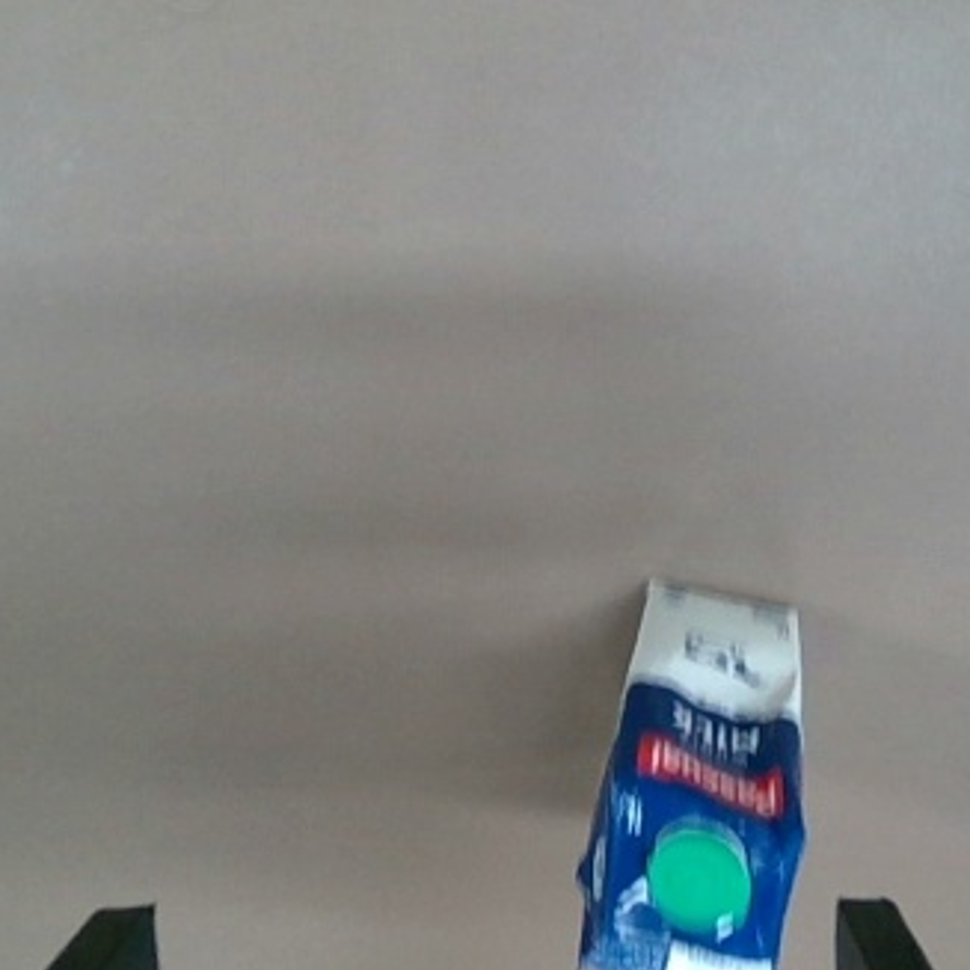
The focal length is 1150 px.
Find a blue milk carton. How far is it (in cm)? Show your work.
Pixel: (689, 870)
Opposite edges: (606, 780), (801, 819)
Span in pixels = √((801 - 606)² + (819 - 780)²) = 199 px
Actual span ≈ 6.9 cm
Distance = focal length × actual span / span in pixels = 1150 × 6.9 / 199 = 39.9 cm
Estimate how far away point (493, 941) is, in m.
0.635
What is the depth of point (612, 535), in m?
0.572
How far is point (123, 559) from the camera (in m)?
0.604
